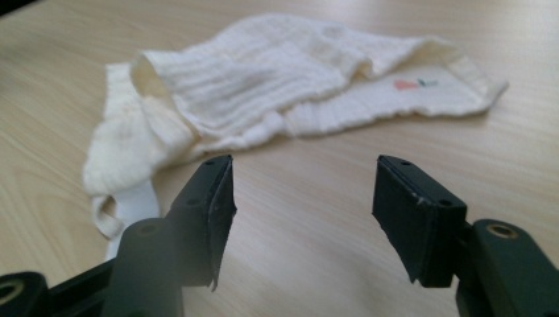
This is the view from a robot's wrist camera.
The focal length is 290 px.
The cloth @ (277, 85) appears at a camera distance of 0.22 m.
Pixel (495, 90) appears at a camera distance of 0.19 m.
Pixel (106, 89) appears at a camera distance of 0.26 m.
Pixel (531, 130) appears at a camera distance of 0.16 m.
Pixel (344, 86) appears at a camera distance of 0.21 m.
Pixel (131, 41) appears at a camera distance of 0.31 m.
